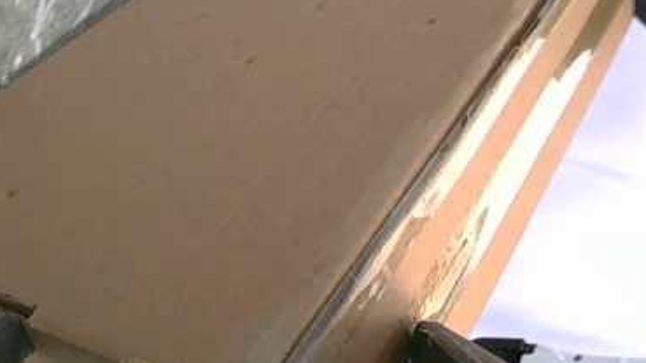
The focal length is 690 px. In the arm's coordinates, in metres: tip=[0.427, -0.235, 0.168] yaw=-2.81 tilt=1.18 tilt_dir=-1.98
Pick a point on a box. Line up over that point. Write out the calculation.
Box: pixel (291, 158)
Going straight down, the gripper lands at: (213, 331)
Gap right in the image ≈ 0.023 m
Gap up in the image ≈ 0.037 m
Image right, in the arm's axes = (cos(yaw), sin(yaw)) = (cos(-2.81), sin(-2.81)) = (-0.946, -0.326)
Image up, in the arm's axes = (-sin(yaw), cos(yaw)) = (0.326, -0.946)
Move = gap right × image right + gap up × image up = 0.023 × (-0.946, -0.326) + 0.037 × (0.326, -0.946) = (-0.010, -0.042) m
New position = tip + move = (0.427, -0.235) + (-0.010, -0.042) = (0.417, -0.277) m
Length of the move = √((-0.010)² + (-0.042)²) = 0.043 m
Lined up before moving (within 0.02 m)? 0.043 ≥ 0.02, so no
